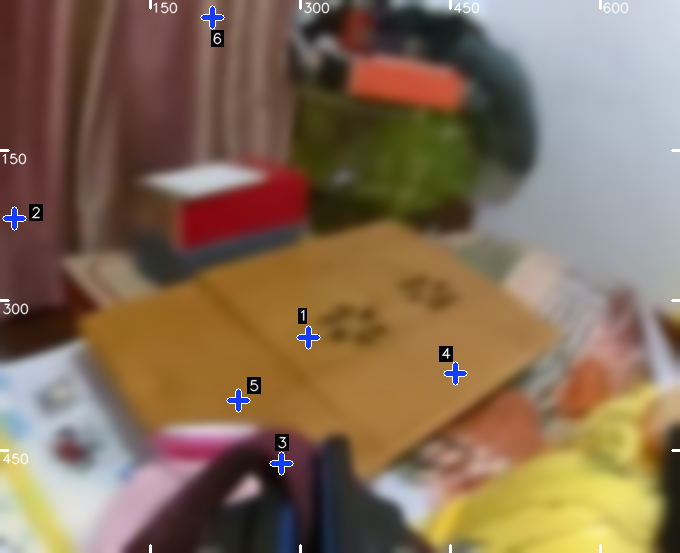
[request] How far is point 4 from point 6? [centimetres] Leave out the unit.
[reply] 111
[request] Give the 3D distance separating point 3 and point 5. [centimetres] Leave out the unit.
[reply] 41
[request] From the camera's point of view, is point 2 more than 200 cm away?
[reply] no
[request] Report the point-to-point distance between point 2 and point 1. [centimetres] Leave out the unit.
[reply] 89
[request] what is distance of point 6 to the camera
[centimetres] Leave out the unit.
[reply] 127
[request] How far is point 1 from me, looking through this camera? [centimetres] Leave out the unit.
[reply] 58
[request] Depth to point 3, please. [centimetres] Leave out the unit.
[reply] 10
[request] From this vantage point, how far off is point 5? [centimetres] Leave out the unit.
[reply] 49
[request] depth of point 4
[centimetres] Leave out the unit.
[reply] 57
